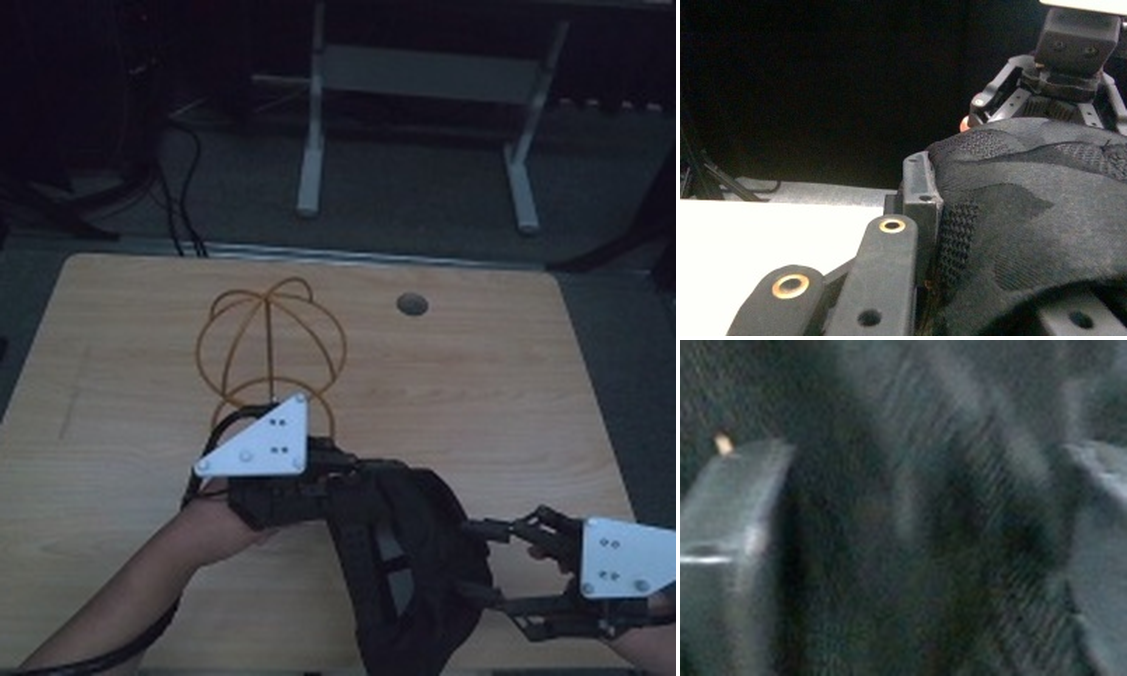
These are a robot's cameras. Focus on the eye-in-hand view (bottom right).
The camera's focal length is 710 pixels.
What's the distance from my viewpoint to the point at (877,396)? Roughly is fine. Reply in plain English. 90 mm from the camera.
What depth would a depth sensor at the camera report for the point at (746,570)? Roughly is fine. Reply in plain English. 72 mm, roughly.
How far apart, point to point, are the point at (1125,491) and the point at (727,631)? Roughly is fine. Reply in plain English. 51 mm
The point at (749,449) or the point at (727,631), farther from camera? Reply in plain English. The point at (749,449), I'd say.
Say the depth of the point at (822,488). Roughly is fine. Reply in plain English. Around 96 mm.
